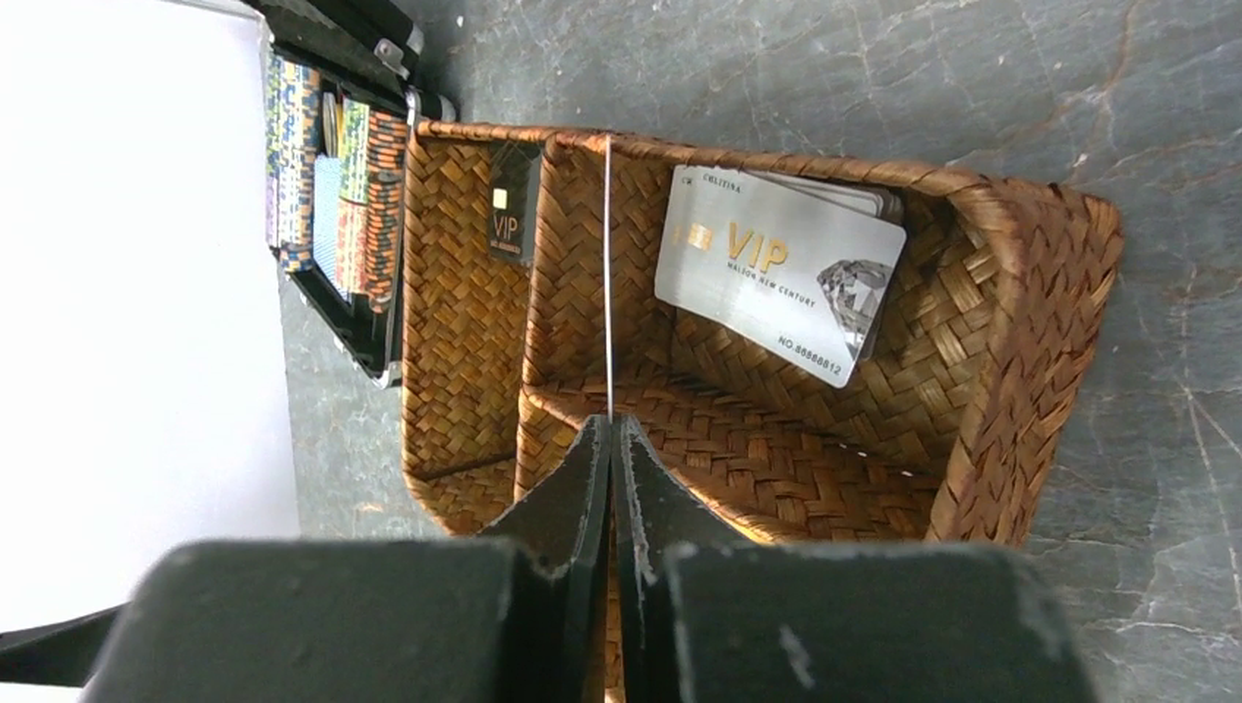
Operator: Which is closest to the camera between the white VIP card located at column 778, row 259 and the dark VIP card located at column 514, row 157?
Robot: the white VIP card
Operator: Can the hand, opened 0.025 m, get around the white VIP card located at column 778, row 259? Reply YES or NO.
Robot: NO
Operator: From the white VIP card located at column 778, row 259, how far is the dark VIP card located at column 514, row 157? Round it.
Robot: 14 cm
